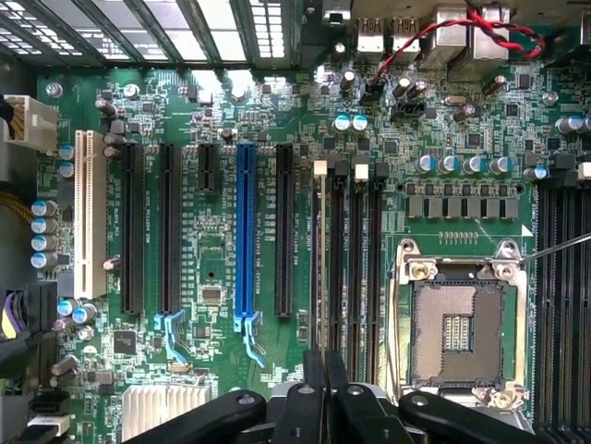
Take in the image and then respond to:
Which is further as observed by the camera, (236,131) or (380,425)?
(236,131)

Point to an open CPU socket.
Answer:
(458, 327)

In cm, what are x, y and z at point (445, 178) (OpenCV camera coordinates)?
(8.3, -2.7, 20.1)

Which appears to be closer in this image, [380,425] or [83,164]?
[380,425]

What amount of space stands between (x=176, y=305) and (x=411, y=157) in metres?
0.152

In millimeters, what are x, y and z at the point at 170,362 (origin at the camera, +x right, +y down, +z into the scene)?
(-69, 75, 201)

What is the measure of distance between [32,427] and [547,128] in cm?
32.3

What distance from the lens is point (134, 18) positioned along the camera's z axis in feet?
0.507

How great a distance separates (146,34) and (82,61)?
1.91 inches

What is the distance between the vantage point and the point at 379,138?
20.0 centimetres

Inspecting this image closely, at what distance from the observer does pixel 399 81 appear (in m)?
0.189

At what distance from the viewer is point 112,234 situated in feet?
0.652

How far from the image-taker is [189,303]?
0.201 metres

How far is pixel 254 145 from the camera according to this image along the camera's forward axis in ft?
0.637

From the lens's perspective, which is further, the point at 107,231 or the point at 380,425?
the point at 107,231

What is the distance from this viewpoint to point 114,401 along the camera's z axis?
0.201m

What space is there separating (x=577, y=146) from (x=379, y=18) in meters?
0.132

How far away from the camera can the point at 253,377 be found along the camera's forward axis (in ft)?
0.661
